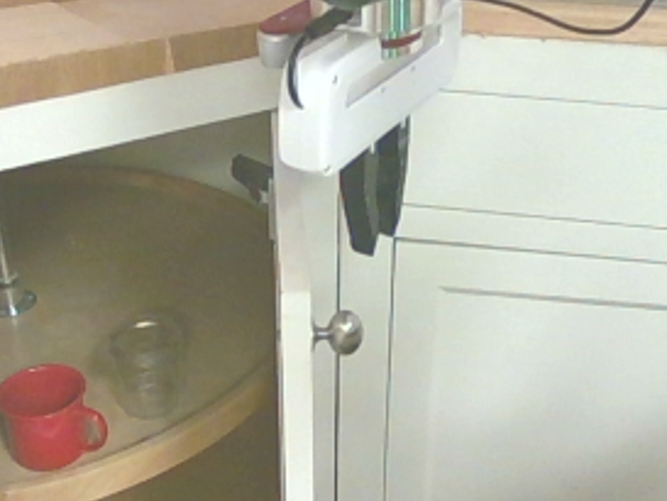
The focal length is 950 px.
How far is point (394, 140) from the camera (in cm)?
68.2
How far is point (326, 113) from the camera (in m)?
0.570
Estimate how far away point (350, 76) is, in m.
0.586
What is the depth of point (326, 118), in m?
0.571
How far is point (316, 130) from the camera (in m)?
0.570
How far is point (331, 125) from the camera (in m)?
0.579
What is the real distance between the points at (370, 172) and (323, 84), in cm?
11.0
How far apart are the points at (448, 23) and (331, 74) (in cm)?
16.0
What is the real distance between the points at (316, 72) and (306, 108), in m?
0.023
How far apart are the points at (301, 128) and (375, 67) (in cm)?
7.6
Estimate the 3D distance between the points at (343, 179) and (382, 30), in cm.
12.0
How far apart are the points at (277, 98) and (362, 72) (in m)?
0.062
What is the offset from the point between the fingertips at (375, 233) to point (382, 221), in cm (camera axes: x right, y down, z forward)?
0.6, -0.9, 0.8
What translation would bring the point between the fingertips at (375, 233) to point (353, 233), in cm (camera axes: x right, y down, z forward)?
-1.7, 0.0, -1.8
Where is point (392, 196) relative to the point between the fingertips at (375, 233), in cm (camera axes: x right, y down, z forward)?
1.3, -2.7, -0.8
